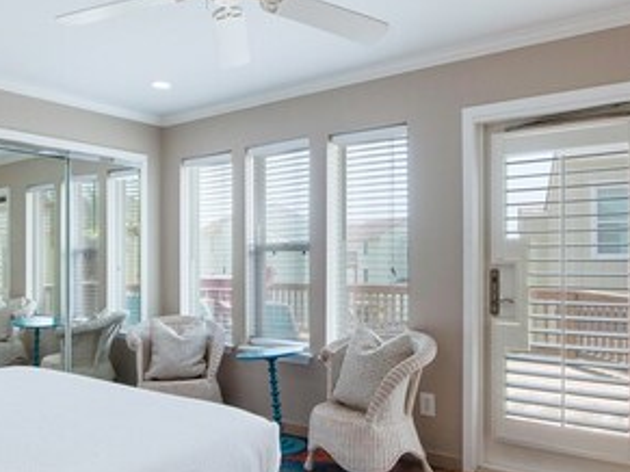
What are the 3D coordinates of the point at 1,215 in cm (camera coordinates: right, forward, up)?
(-211, 392, 14)

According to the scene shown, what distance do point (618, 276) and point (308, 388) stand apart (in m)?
2.13

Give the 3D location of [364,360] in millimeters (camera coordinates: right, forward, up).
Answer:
(278, 3359, -708)

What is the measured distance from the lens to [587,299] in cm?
313

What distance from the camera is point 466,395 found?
343cm

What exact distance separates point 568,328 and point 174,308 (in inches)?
121

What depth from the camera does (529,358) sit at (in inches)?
130

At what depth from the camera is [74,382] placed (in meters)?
2.80

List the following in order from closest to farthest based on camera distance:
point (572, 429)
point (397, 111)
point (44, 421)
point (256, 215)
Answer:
point (44, 421) → point (572, 429) → point (397, 111) → point (256, 215)

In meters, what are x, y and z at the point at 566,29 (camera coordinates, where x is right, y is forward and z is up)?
(1.31, 3.16, 1.08)

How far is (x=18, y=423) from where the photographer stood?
212cm

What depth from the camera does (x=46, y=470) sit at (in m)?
1.65

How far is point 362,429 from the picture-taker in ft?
10.1

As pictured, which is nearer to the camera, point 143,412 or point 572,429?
point 143,412

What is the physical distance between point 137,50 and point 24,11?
0.66 metres

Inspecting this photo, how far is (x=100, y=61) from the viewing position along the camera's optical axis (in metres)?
3.61

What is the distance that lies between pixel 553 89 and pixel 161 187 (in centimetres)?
316

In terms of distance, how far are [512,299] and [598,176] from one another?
80 centimetres

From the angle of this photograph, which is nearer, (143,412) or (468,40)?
(143,412)

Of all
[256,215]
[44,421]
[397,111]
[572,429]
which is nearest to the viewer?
[44,421]

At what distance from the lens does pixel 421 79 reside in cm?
369

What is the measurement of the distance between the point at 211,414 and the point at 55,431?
55 cm

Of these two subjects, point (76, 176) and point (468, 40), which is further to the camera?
point (76, 176)
